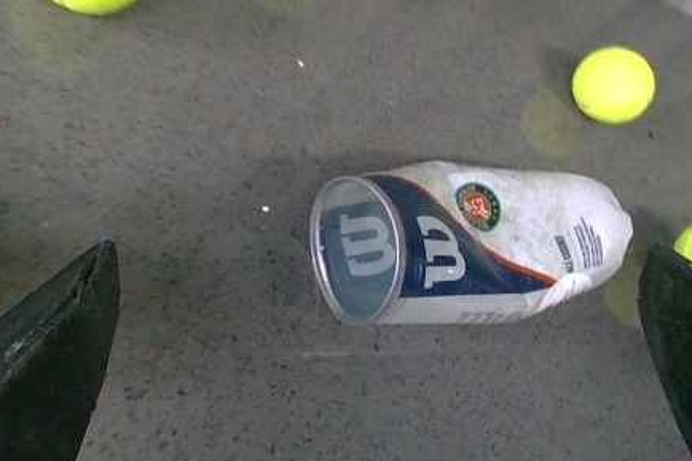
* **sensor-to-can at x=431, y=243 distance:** 12.3 inches
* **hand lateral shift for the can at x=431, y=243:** right 1.9 inches
